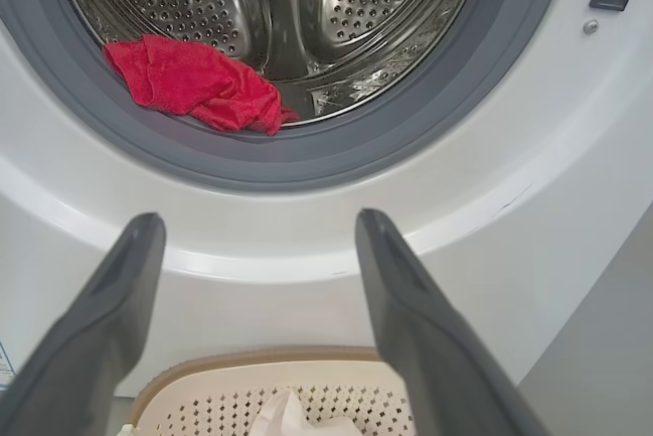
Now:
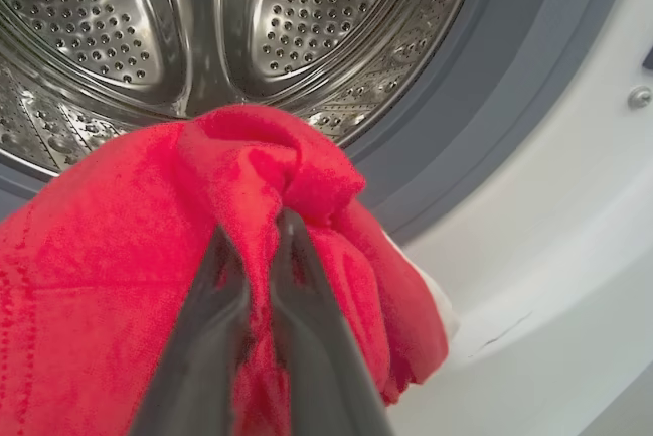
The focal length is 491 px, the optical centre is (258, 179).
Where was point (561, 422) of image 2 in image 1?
[563, 266]
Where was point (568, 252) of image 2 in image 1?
[556, 138]
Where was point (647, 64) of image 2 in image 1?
[592, 5]
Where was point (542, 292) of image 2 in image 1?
[540, 168]
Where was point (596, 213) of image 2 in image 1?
[573, 109]
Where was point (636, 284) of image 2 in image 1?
[606, 158]
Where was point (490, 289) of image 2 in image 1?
[504, 169]
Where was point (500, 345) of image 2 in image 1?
[514, 211]
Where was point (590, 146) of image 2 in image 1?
[561, 61]
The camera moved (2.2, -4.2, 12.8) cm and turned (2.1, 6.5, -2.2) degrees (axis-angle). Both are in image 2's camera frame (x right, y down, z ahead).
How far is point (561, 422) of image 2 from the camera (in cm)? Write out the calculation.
Same point in image 1: (563, 266)
Lens distortion: too large to triangulate
Estimated depth ≈ 25.4 cm
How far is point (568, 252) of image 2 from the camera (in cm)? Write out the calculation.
Same point in image 1: (556, 138)
Lens distortion: small
With the camera's turn undone = (556, 138) rotated by (-2.1, -6.5, 2.2) degrees = (485, 168)
Disparity in y = 168 − 252 = -84 px
Pixels from centre = 168 − 179 = -11 px
Depth = (focal length × move down − pixels from centre × move ahead) / disparity = (491 × (-4.2) − (-11) × 12.8) / (-84) = (-2062.2 − (-140.8)) / (-84) = -1921.4 / (-84) = 22.9 cm
